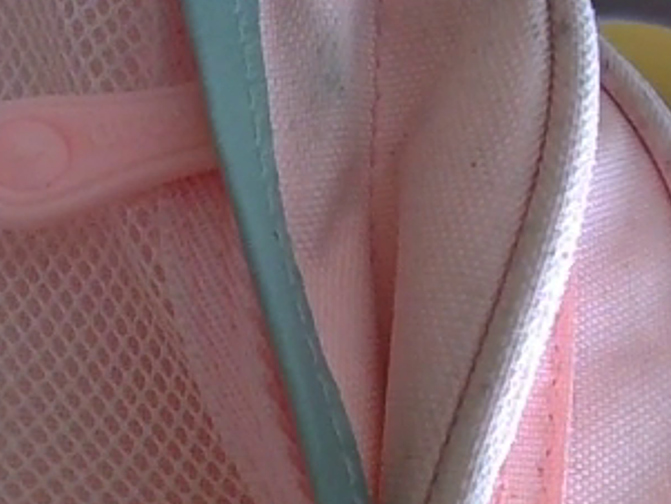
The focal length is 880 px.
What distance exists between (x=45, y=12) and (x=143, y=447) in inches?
2.31

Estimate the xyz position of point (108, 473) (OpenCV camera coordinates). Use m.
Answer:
(-0.028, 0.028, 0.110)

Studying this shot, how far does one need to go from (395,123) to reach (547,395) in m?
0.04

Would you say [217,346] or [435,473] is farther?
[217,346]

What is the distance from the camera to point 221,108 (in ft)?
0.34

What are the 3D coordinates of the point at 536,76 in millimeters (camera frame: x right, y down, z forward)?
(20, -17, 89)

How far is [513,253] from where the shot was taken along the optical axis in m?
0.08

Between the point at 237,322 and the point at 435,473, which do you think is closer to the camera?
the point at 435,473

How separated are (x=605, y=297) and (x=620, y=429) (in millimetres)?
18

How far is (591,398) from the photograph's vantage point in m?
0.12

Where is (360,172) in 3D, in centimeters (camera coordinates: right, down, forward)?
(0.3, -0.9, 10.8)

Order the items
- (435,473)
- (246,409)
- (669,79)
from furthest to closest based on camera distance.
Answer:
(669,79) → (246,409) → (435,473)

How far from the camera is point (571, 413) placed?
11.6 centimetres

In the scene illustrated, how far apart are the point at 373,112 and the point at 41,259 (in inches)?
1.83

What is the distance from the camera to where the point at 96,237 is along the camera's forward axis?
0.11m

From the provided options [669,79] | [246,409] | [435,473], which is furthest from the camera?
[669,79]

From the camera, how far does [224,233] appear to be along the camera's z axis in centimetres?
10.9

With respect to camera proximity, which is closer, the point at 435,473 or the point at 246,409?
the point at 435,473

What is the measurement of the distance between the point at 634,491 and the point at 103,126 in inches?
3.28

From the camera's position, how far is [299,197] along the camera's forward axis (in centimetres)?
10.7

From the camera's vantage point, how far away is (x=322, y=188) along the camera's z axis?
10.7cm

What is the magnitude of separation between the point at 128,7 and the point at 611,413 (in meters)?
0.08

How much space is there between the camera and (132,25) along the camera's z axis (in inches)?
4.64
